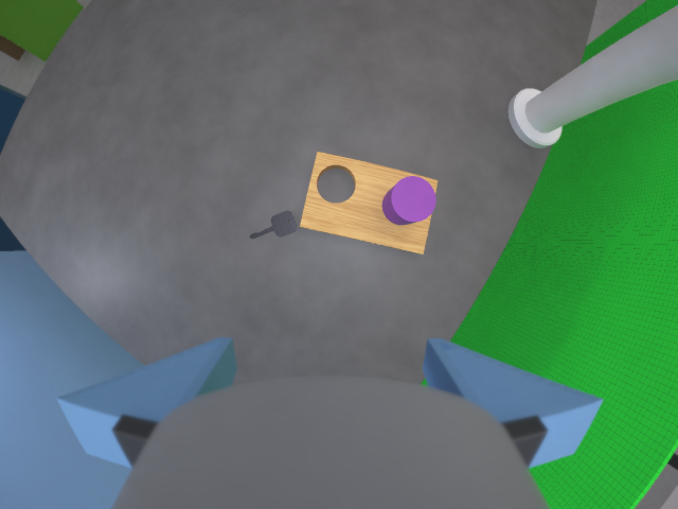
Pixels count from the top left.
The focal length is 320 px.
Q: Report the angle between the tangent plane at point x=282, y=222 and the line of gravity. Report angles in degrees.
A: 90 deg
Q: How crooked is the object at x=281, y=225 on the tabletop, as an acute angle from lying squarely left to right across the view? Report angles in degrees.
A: 21 deg
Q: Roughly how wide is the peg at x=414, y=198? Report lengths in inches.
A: 1.8 in
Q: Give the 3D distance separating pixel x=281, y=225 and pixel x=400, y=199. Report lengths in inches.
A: 6.0 in
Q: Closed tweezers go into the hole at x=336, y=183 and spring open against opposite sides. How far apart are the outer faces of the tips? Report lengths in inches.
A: 1.8 in
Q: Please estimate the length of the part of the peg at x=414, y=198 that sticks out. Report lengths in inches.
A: 2.5 in
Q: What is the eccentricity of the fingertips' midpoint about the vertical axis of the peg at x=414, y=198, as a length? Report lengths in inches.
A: 4.5 in
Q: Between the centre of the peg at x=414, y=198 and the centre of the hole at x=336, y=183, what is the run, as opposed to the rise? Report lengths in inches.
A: 3.2 in
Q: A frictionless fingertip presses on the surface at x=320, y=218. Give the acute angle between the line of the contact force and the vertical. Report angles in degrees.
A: 0 deg
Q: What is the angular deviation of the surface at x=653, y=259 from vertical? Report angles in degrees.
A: 0 deg
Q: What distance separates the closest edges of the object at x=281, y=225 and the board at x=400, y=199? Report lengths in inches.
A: 0.2 in
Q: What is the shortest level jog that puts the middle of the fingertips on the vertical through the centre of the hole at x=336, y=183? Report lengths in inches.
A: 4.2 in
